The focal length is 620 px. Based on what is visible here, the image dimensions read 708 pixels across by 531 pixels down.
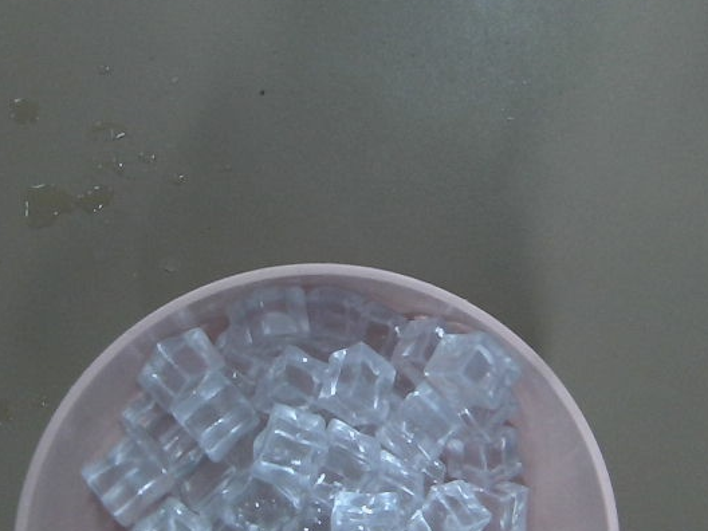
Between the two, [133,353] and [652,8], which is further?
[652,8]

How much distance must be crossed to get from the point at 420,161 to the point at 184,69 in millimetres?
120

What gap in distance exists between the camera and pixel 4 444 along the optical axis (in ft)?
0.964

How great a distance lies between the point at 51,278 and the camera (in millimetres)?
292

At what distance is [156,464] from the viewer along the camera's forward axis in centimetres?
23.9

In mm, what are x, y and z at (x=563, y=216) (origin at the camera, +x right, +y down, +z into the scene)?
(102, -24, 304)

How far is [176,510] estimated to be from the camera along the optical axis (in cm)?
24.0

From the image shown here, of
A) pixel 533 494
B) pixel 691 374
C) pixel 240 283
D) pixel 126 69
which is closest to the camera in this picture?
pixel 240 283

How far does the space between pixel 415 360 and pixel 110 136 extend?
0.579ft

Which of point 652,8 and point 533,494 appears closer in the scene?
point 533,494

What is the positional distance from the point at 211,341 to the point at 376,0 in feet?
0.581

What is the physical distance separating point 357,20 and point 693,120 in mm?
171

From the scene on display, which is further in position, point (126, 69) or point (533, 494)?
point (126, 69)

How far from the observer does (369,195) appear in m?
0.298

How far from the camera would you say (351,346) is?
244mm

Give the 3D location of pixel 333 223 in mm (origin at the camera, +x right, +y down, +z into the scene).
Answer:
(-10, -20, 298)

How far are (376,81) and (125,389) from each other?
0.583 ft

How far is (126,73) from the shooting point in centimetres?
28.9

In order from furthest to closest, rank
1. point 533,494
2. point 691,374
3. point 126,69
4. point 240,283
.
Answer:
point 691,374
point 126,69
point 533,494
point 240,283

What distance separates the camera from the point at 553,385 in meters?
0.206

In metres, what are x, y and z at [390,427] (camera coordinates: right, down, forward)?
(0.014, 0.063, 0.244)

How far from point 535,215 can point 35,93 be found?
0.804ft

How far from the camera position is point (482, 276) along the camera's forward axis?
0.997 feet
